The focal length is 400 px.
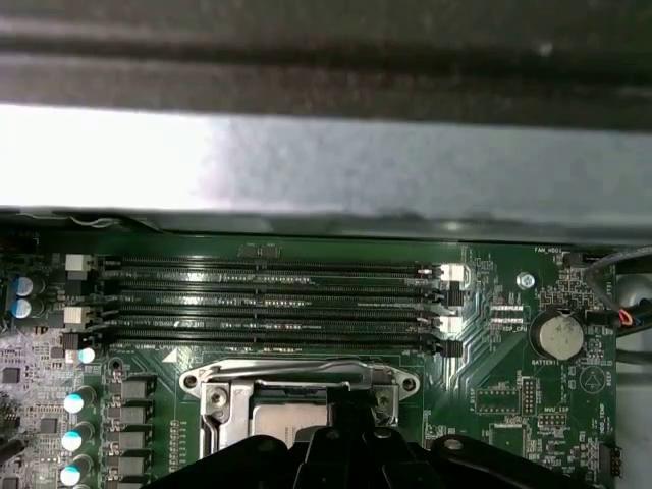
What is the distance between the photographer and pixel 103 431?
0.169 meters

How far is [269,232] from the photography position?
17.3 cm

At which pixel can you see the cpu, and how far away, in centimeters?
(285,416), 16.6 centimeters

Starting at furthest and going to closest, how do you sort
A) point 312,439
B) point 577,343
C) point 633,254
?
1. point 577,343
2. point 633,254
3. point 312,439

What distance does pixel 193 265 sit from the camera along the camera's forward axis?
172 mm

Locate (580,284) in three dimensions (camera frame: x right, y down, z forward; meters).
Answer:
(0.116, 0.016, 0.182)

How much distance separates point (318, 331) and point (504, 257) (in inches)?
3.54

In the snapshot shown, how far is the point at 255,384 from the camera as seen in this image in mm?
168

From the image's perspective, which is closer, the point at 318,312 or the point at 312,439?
the point at 312,439

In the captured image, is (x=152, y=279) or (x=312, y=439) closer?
(x=312, y=439)

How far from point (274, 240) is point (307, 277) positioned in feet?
0.070

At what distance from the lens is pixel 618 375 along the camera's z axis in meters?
0.198

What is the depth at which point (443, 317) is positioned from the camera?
0.175m

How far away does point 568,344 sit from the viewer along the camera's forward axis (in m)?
0.174

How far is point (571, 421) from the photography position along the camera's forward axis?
0.180 meters

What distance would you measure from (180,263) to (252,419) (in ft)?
0.236

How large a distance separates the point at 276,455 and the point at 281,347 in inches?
2.86

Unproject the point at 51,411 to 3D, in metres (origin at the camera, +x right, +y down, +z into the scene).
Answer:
(-0.116, 0.068, 0.168)

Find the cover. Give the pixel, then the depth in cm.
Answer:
(296, 378), 17.1 cm
